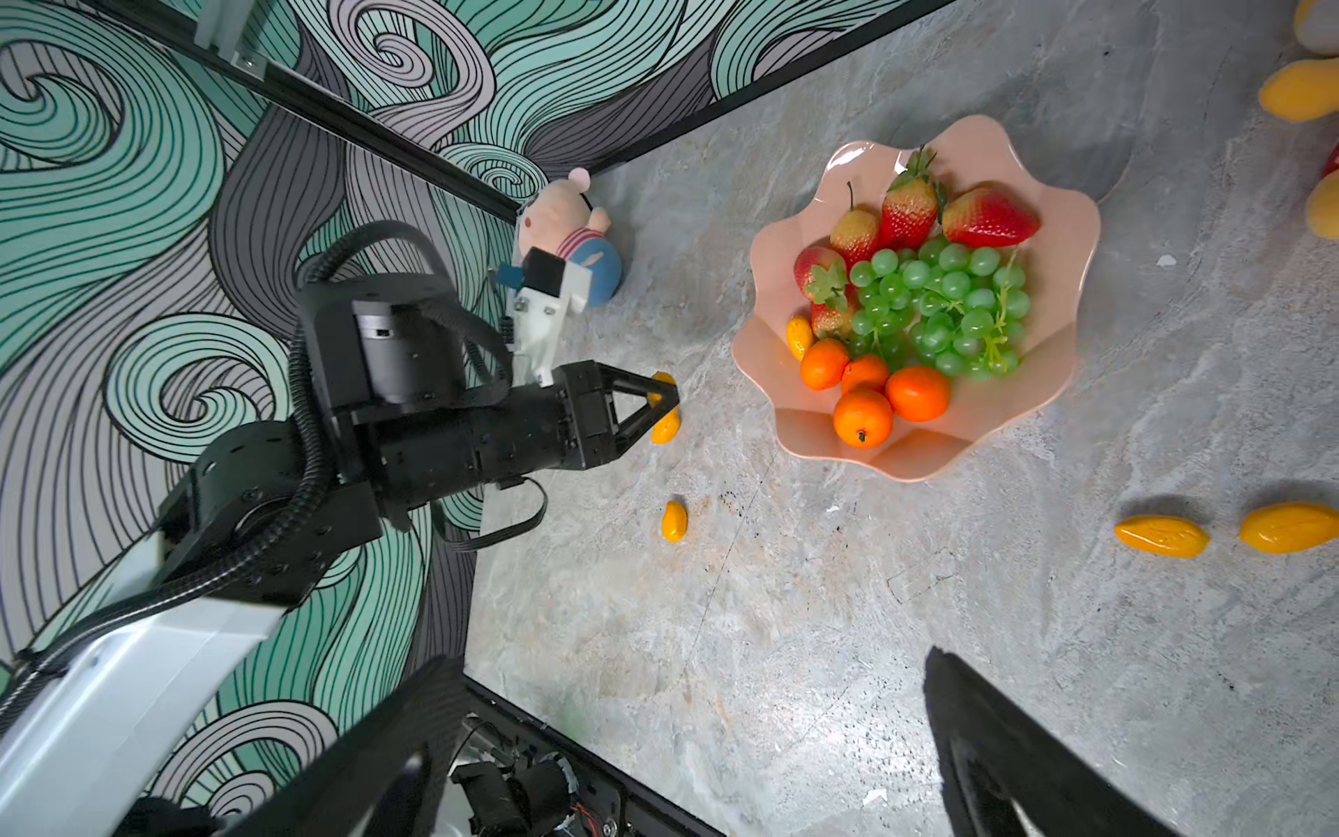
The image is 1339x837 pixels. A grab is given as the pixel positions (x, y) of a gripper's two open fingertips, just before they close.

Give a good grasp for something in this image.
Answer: [[1152, 571], [1162, 496]]

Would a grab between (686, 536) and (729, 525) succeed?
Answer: No

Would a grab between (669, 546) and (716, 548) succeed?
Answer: No

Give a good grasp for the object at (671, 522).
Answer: [[658, 527], [699, 519]]

